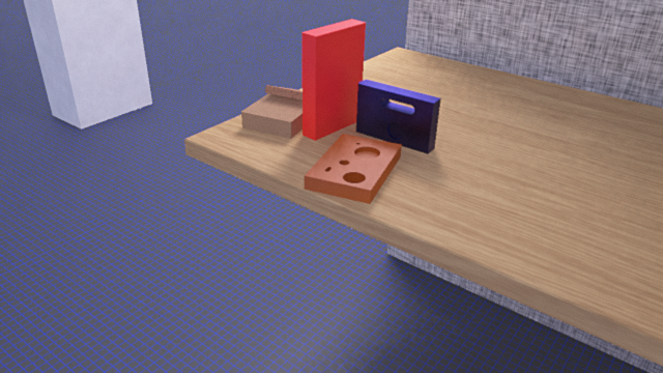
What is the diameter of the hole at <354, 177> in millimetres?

31

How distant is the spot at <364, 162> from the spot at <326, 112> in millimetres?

137

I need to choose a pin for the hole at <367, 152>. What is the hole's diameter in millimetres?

38

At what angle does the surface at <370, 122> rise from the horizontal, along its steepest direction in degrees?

90

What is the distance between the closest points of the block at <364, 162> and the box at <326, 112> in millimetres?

40

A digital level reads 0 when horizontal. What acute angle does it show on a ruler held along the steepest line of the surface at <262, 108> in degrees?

0

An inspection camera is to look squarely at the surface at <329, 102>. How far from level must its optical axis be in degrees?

0

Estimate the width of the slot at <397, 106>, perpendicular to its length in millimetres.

14

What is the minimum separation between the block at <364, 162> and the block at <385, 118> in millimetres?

33

